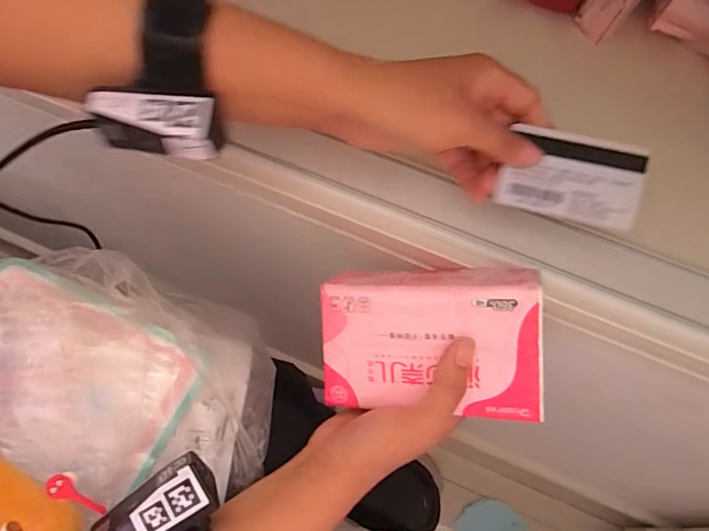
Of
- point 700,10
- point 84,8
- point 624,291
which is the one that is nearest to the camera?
point 84,8

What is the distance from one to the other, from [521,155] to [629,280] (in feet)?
0.426

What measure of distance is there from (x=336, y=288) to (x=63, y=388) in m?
0.180

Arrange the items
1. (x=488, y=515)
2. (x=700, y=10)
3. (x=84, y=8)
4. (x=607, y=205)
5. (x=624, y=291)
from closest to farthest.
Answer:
1. (x=84, y=8)
2. (x=607, y=205)
3. (x=624, y=291)
4. (x=700, y=10)
5. (x=488, y=515)

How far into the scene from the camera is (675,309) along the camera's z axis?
0.346 m

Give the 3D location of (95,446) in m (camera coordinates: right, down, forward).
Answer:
(-0.159, 0.111, 0.298)

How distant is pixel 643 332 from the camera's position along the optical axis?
0.343 meters

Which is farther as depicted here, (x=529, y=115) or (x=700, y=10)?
(x=700, y=10)

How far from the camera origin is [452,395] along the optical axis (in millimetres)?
286

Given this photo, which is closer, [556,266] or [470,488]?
[556,266]

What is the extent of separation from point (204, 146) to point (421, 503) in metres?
0.510

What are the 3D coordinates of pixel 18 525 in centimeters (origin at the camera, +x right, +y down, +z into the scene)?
(-17.8, 13.8, 25.7)

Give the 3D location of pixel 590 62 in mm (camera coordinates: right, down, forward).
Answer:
(258, -222, 531)

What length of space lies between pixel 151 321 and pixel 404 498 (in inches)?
16.26

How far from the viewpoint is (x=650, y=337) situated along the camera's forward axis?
13.50 inches

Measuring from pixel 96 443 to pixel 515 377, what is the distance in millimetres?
260

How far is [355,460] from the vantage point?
29.8 cm

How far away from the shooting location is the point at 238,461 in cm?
33.7

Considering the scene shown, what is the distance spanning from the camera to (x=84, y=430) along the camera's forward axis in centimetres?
29.9

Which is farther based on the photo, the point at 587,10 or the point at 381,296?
the point at 587,10

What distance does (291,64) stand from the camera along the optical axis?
0.278m

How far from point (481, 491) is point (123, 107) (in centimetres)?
80.1

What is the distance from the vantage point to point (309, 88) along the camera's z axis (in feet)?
0.925
